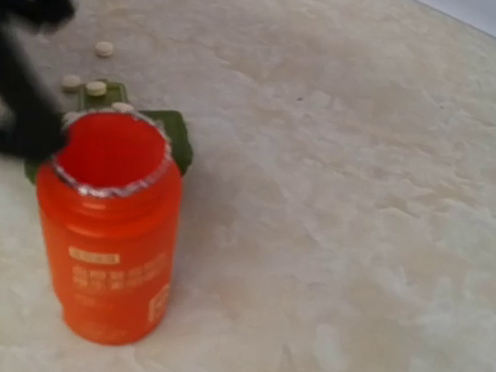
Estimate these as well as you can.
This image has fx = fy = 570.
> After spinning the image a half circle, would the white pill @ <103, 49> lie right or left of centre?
right
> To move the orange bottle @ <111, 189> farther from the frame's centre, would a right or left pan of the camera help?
right
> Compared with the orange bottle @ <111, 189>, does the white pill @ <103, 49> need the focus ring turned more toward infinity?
yes
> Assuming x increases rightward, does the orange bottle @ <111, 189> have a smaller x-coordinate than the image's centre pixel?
yes
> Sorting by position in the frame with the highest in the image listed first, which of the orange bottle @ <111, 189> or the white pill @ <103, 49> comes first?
the white pill
